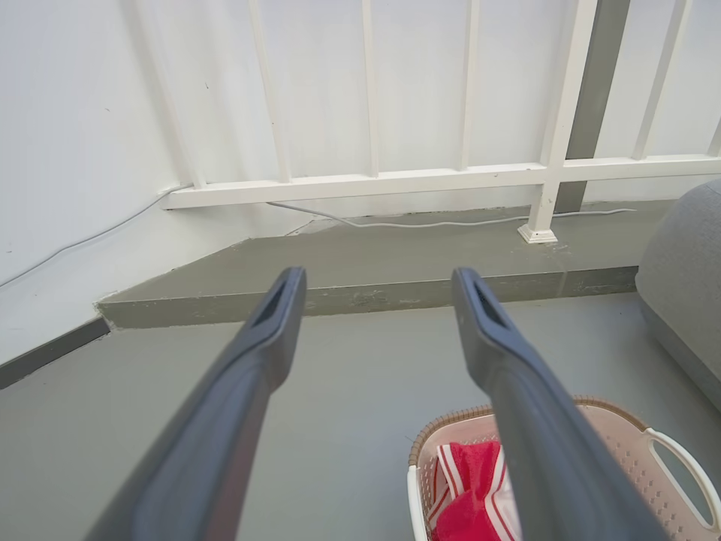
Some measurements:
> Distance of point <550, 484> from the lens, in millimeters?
55mm, roughly.
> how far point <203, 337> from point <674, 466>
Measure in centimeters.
Around 83.7cm, point to point.
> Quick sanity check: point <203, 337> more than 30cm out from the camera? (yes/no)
yes
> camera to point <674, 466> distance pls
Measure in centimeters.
49.6cm.
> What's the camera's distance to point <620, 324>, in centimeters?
Somewhere near 72.4cm.
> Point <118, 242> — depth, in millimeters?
761mm from the camera.
